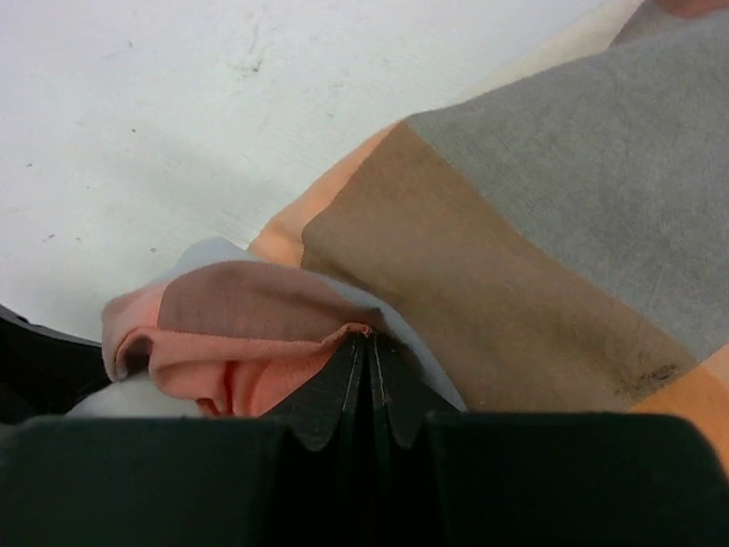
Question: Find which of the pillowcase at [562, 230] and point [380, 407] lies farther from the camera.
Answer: The pillowcase at [562, 230]

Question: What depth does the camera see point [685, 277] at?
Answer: 7 in

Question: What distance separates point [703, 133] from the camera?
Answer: 8 in

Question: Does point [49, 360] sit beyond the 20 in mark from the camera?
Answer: No

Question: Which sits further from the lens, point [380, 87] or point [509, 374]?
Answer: Point [380, 87]

